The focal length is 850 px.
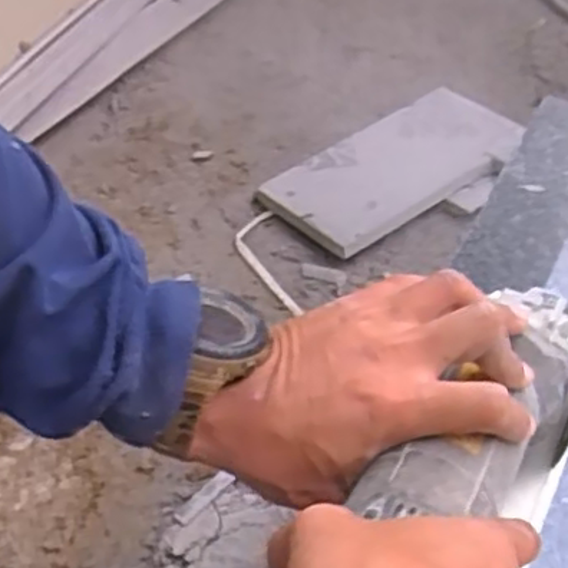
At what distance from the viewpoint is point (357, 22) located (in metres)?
1.170

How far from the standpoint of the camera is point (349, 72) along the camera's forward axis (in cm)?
110.2

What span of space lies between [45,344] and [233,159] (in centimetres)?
67.5

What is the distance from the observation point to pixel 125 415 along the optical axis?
0.340 meters

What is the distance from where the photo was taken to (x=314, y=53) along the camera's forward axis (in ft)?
3.712

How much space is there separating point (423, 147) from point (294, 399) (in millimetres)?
652

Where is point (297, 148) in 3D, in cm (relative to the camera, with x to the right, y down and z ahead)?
(1.6, -15.5, 98.6)

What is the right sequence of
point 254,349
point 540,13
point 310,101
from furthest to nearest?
point 540,13, point 310,101, point 254,349

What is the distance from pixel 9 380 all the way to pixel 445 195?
0.644m

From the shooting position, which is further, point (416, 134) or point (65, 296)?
point (416, 134)

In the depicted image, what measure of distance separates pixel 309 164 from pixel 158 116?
0.204 m

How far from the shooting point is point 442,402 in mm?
335

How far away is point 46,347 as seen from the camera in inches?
12.56

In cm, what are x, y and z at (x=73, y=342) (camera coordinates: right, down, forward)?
(-8.0, 2.2, 32.6)

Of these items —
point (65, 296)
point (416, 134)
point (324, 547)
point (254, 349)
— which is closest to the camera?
point (324, 547)

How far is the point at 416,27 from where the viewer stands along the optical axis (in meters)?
1.161

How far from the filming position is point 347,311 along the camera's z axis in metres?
0.373

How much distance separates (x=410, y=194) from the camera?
89.5 cm

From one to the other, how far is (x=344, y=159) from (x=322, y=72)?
0.221 metres

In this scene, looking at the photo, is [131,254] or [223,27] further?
[223,27]

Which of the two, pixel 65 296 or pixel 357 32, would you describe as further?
pixel 357 32

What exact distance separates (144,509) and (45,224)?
1.322 feet

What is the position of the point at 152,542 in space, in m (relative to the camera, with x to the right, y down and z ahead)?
(-0.100, 0.198, 0.643)
